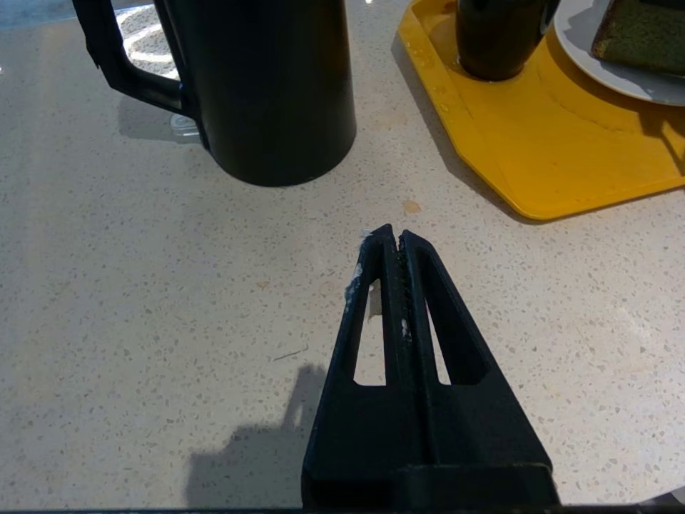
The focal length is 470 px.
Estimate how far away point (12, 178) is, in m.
0.399
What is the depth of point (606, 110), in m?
0.433
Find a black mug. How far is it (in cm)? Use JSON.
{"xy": [262, 91], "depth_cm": 31.2}
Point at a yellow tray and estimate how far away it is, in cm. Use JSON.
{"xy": [576, 148], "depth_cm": 41.1}
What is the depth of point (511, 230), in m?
0.370
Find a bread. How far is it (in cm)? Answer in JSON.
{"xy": [662, 36], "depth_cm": 42.2}
